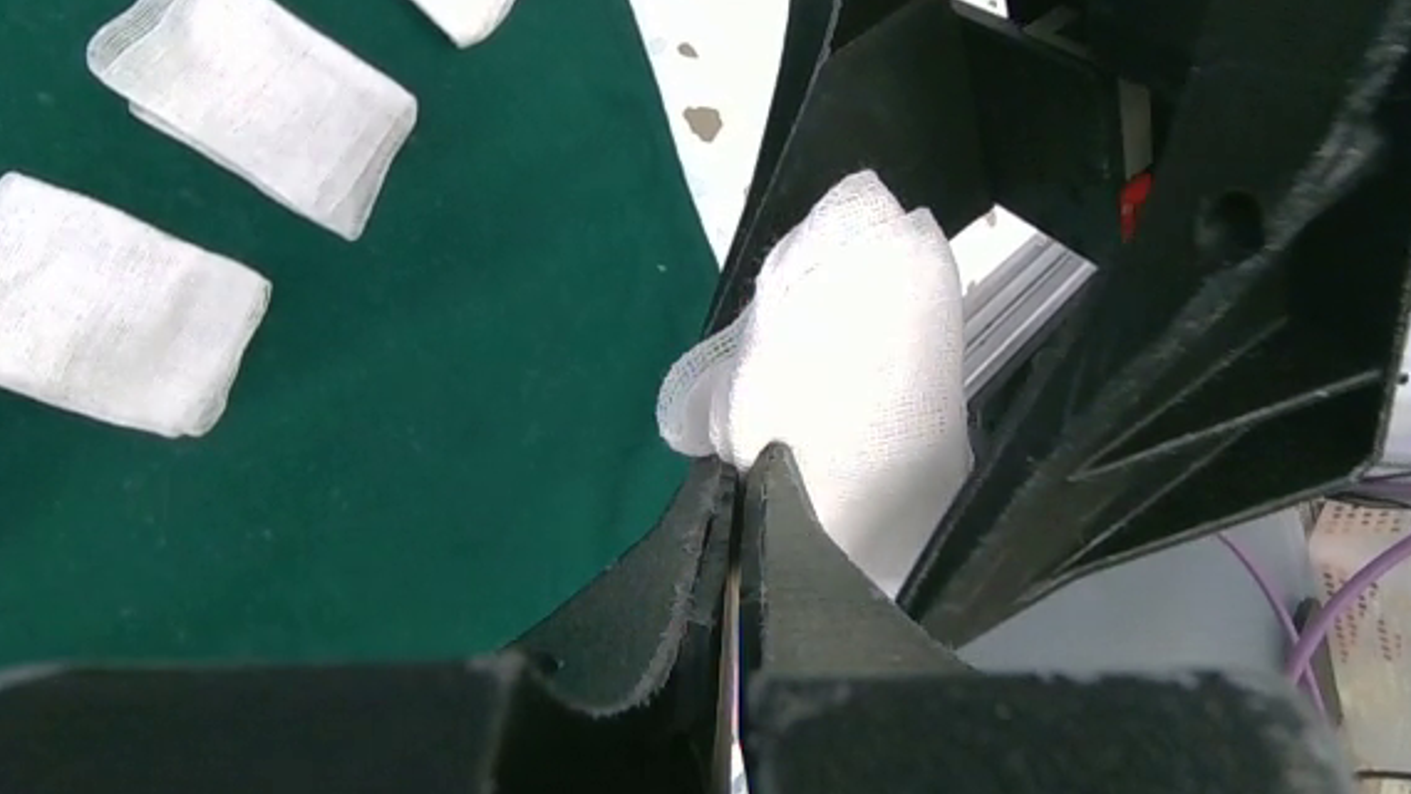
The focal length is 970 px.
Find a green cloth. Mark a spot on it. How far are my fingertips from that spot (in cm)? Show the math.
Where the fingertips would meet: at (751, 450), depth ≈ 14.8 cm
Green cloth: at (432, 455), depth ≈ 30.0 cm
Ahead = object depth − fingertip depth = 30.0 − 14.8 = 15.2 cm
Right of the fingertips ≈ -10.8 cm
Down from the fingertips ≈ 2.7 cm
Straight-line distance = √(ahead² + right² + down²) = √(15.2² + (-10.8)² + 2.7²) = 18.8 cm
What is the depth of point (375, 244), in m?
0.289
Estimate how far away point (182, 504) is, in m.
0.251
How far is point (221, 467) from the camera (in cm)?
25.8
